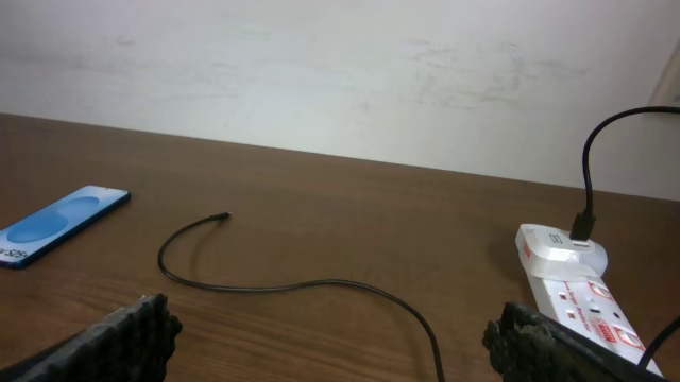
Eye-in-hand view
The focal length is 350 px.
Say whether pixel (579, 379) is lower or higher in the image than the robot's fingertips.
lower
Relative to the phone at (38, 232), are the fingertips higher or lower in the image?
lower
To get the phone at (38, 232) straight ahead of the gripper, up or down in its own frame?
down
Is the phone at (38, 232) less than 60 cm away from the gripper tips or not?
yes
